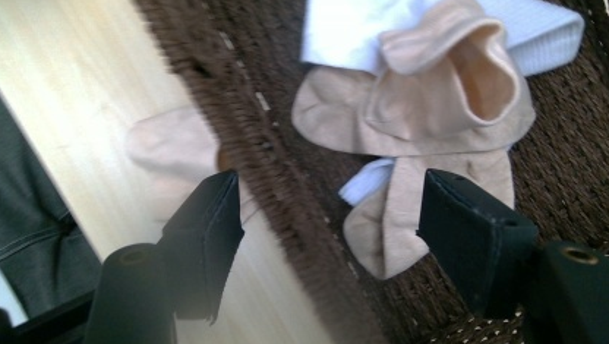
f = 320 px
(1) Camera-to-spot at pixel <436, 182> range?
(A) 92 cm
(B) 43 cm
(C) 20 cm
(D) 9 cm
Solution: D
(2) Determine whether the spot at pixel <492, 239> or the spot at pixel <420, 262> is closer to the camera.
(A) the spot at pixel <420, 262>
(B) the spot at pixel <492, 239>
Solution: B
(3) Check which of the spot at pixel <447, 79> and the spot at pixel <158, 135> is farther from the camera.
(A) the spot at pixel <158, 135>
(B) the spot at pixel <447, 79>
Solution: A
